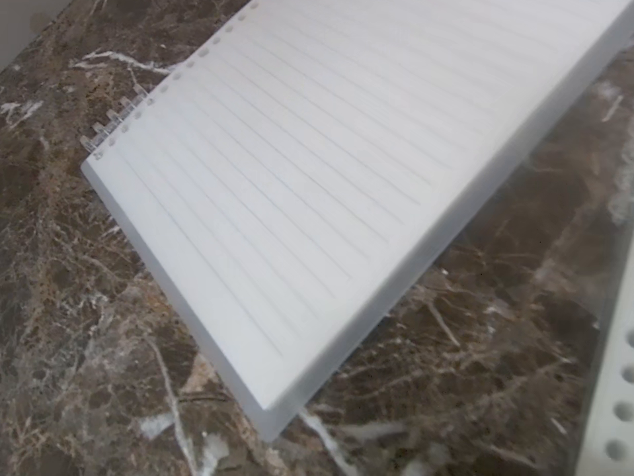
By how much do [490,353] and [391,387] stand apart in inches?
1.30

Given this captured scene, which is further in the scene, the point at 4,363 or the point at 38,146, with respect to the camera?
the point at 38,146

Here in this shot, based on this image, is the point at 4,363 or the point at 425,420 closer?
the point at 425,420

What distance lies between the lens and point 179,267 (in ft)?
0.658

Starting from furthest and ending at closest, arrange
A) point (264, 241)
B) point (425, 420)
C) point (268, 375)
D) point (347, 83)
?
point (347, 83), point (264, 241), point (268, 375), point (425, 420)

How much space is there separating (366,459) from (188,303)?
0.096 meters

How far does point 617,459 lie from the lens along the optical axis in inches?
4.15

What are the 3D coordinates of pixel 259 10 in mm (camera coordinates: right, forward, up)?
(-31, 269, 121)

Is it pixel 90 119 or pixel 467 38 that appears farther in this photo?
pixel 90 119

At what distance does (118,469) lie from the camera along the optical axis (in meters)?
0.168

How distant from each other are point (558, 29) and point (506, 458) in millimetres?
157

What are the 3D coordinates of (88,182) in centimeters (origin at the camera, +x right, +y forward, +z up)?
(-12.3, 26.0, 2.7)

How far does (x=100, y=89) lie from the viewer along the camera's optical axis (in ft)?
0.984

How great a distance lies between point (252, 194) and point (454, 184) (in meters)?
0.090

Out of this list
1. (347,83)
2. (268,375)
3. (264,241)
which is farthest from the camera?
(347,83)

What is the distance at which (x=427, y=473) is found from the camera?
4.85 inches

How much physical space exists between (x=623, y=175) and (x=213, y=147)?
17.8cm

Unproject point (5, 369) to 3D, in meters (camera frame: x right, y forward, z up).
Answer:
(-0.142, 0.217, -0.057)

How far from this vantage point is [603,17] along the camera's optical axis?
17.1 centimetres

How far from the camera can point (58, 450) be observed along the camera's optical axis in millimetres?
183

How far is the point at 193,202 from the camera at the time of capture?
21.7 cm

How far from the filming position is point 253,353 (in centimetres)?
16.5

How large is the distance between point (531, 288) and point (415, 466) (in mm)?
63
